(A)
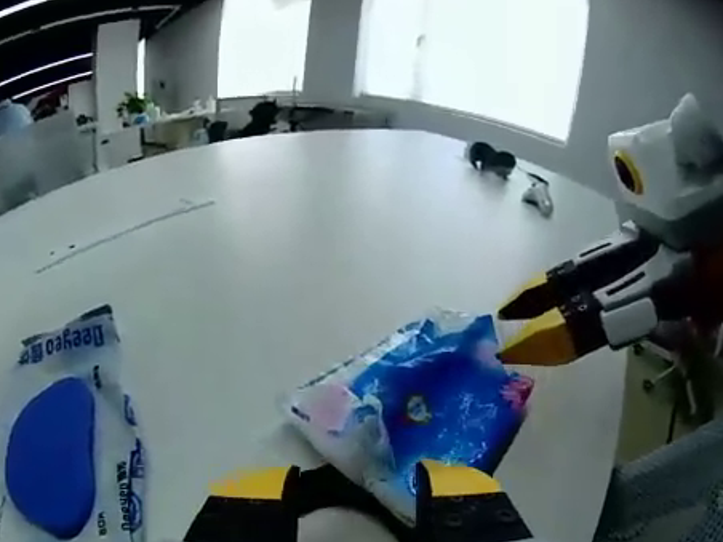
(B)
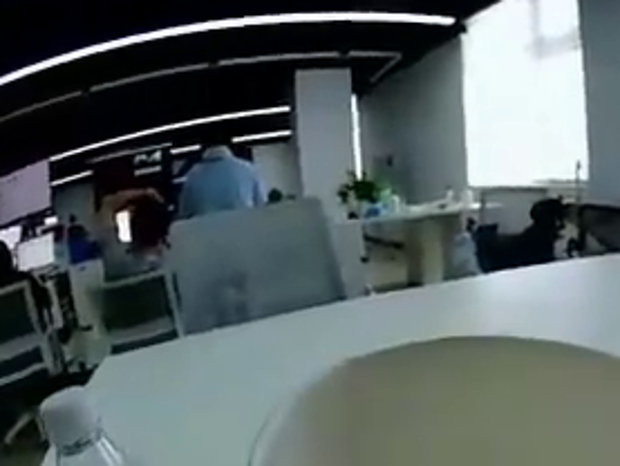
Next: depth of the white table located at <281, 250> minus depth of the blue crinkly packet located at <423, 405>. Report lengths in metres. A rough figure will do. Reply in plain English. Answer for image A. The difference in camera distance, the white table located at <281, 250> minus the blue crinkly packet located at <423, 405>, is 0.19 m.
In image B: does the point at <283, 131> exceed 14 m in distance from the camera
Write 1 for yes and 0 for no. 0
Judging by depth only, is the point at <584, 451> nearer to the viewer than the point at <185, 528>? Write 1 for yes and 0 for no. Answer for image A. 0
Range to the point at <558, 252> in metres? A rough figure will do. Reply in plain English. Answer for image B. The point at <558, 252> is at a depth of 2.63 m.
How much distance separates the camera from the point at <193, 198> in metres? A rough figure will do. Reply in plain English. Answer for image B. The distance between the lens and the point at <193, 198> is 2.52 m.
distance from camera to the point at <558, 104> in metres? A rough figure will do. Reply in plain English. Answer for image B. The camera is separated from the point at <558, 104> by 3.24 m.
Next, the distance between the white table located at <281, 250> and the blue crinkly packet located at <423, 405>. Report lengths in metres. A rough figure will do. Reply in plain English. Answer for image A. The estimated distance from the blue crinkly packet located at <423, 405> to the white table located at <281, 250> is 0.24 m.
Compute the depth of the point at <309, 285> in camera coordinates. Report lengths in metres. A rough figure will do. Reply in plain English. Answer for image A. The z-distance from the camera to the point at <309, 285> is 0.30 m.
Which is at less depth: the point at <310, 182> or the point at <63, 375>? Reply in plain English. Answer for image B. Comparing how far the point at <310, 182> and the point at <63, 375> are from the camera, the nearer is the point at <63, 375>.
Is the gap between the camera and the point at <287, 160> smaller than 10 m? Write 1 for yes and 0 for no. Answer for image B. 1
